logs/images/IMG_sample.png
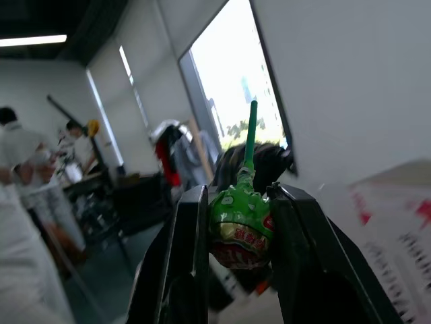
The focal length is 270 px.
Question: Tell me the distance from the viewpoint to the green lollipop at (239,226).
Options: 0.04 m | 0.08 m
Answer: 0.08 m

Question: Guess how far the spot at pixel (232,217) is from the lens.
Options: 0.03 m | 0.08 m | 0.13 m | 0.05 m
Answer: 0.08 m

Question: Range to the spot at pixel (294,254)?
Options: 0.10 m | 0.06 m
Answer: 0.06 m

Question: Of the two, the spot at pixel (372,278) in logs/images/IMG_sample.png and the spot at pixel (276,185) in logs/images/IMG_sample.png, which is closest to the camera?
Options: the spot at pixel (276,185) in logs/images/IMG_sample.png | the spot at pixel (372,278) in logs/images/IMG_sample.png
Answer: the spot at pixel (372,278) in logs/images/IMG_sample.png

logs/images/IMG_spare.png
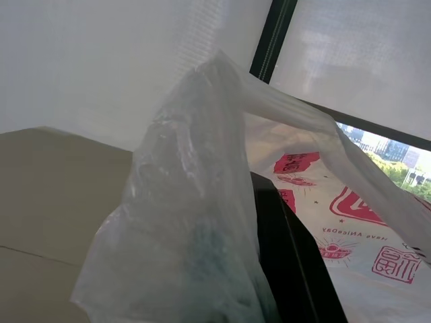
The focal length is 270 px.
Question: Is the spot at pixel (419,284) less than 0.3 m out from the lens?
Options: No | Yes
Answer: Yes

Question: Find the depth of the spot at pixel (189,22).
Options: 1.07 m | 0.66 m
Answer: 0.66 m

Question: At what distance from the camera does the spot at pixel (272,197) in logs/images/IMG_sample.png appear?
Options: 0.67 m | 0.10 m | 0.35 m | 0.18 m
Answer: 0.10 m

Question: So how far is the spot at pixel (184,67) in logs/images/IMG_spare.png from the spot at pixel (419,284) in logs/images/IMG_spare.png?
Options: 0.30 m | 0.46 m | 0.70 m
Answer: 0.70 m

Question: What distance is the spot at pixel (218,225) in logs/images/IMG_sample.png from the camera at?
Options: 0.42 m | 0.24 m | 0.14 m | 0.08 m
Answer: 0.08 m

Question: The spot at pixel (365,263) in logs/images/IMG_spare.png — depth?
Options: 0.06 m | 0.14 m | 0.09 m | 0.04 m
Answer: 0.14 m

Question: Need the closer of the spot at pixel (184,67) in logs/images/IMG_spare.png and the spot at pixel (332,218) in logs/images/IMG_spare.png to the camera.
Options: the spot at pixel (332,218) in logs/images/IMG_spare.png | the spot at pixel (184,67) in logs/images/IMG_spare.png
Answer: the spot at pixel (332,218) in logs/images/IMG_spare.png

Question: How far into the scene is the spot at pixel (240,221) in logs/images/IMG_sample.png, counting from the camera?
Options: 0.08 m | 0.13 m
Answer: 0.08 m

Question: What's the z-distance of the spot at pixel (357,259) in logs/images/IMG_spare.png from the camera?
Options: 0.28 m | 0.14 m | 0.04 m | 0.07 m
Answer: 0.14 m

